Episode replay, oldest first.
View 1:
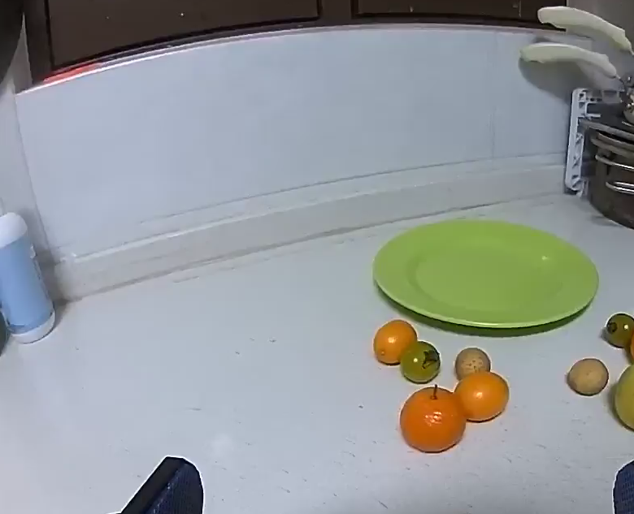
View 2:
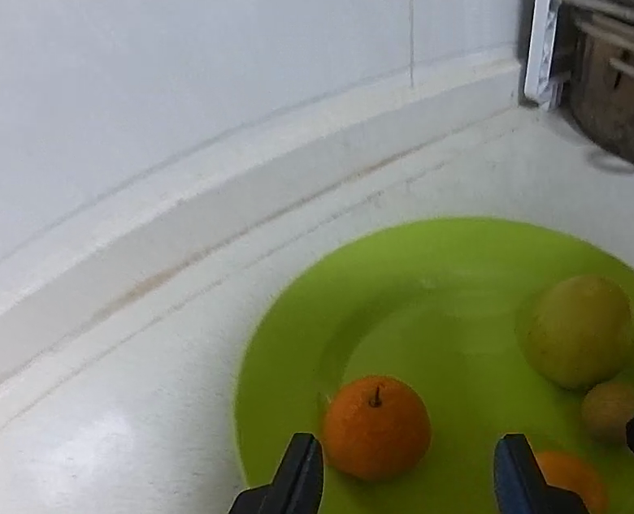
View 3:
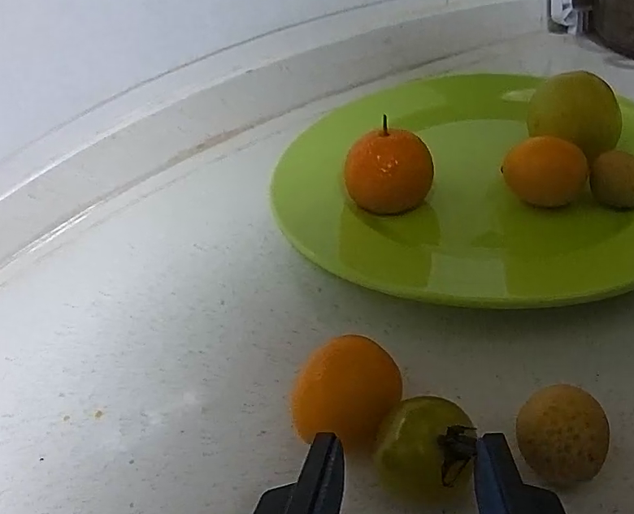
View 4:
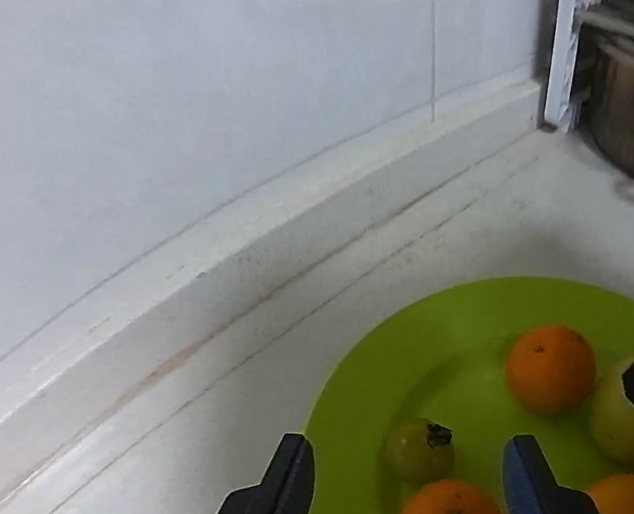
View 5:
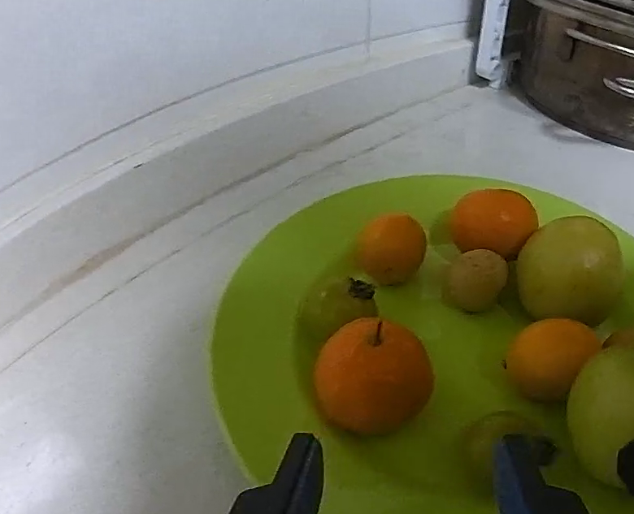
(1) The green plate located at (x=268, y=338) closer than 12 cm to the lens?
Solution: no
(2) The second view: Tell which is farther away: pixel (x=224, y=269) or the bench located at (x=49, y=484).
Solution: pixel (x=224, y=269)
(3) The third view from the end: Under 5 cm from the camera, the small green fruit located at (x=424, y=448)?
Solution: no
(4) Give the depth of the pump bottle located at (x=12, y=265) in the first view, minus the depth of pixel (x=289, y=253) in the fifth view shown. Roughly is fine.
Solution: 20 cm
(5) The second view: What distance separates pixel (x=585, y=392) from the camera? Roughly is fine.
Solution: 19 cm
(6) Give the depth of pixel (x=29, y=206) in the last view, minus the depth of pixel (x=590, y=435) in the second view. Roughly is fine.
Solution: 6 cm
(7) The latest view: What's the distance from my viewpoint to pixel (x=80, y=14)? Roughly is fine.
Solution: 21 cm
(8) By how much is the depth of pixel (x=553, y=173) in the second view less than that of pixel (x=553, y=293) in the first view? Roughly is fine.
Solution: 8 cm
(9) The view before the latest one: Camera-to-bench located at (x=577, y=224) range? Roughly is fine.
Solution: 31 cm
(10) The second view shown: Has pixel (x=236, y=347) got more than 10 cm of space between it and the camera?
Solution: yes
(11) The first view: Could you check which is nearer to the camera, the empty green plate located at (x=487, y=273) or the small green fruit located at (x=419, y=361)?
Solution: the small green fruit
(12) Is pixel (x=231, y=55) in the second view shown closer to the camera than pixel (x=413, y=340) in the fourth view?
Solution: no
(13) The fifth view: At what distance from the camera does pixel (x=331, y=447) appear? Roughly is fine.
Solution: 16 cm
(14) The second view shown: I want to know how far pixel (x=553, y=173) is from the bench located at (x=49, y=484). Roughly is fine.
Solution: 38 cm
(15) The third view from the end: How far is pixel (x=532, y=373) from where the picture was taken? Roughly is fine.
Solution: 15 cm
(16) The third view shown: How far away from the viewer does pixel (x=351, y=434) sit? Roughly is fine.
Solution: 13 cm
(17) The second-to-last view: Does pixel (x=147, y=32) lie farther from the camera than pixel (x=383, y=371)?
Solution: no
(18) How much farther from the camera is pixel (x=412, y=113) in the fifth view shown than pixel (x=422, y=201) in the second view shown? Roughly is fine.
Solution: 6 cm
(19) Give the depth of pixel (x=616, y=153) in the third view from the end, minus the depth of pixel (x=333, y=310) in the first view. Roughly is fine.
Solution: -26 cm
